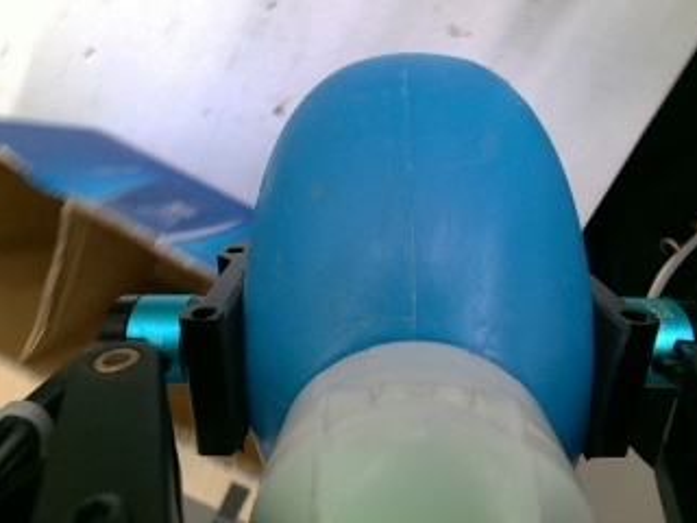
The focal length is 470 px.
Operator: How far is the white desk cover seen at column 164, row 53 away from the smooth matt plastic blue bottle seen at column 417, row 219? I need it in cm. A rough figure will do.
Robot: 36
Operator: is the smooth matt plastic blue bottle seen at column 417, row 219 nearer to camera compared to the white desk cover seen at column 164, row 53
Robot: yes
Operator: Find the distance between pixel column 658, row 25 and the camera. I need it in cm. A rough figure will do.
Robot: 34
Operator: How much distance separates the camera from pixel column 286, row 110? I need it in cm. A rough figure will do.
Robot: 37
Operator: How distant is pixel column 539, row 64 from pixel column 526, row 192? I need it in cm. A rough figure will do.
Robot: 32
